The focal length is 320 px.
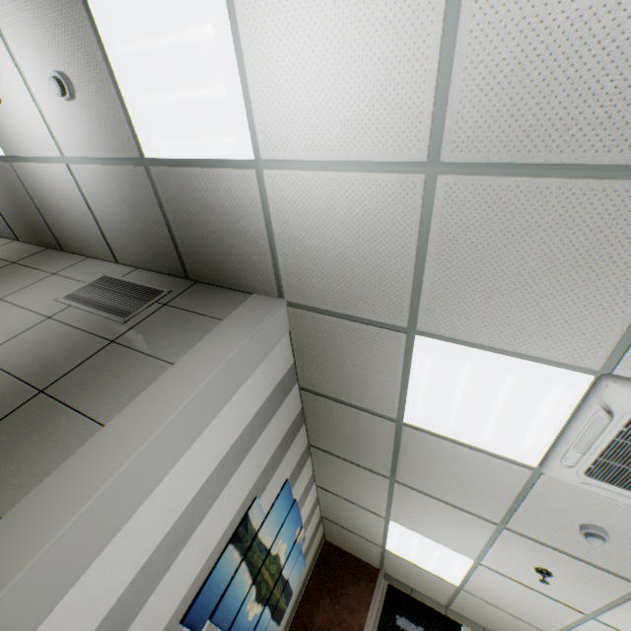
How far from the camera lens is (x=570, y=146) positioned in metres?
1.22

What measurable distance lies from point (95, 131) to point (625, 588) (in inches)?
217

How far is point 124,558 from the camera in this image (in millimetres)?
1610

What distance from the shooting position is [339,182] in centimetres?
172

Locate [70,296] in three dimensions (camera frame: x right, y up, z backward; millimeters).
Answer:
(-2196, 172, -2828)

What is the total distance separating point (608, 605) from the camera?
2.85 m

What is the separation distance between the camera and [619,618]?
9.40ft

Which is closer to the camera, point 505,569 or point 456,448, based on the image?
point 456,448

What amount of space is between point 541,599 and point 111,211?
5.74 meters

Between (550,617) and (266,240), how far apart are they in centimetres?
495

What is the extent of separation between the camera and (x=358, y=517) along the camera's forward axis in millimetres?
4246

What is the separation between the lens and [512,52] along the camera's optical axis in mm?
1149

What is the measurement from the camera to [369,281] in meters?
2.00

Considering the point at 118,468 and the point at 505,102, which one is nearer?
the point at 505,102

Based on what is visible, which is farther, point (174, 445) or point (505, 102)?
point (174, 445)

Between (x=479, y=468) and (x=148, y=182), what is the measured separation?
3438mm

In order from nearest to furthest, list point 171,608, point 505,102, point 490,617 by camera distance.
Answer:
point 505,102, point 171,608, point 490,617

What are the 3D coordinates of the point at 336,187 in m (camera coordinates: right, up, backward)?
(0.12, 0.71, -1.74)

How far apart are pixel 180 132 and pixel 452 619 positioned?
22.6ft

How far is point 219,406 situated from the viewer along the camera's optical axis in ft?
6.55

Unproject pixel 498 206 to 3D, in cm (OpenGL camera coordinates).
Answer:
(84, 50, -145)

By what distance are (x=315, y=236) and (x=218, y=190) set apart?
750mm

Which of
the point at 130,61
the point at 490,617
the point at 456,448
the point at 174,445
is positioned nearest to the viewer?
the point at 174,445
